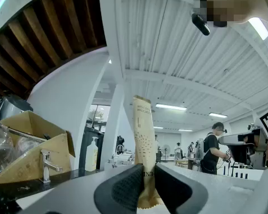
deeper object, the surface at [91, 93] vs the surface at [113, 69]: the surface at [113, 69]
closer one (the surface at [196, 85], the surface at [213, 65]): the surface at [213, 65]
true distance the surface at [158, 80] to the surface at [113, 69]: 1.13m
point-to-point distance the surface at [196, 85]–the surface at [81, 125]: 2.78m
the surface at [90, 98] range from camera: 1.22m
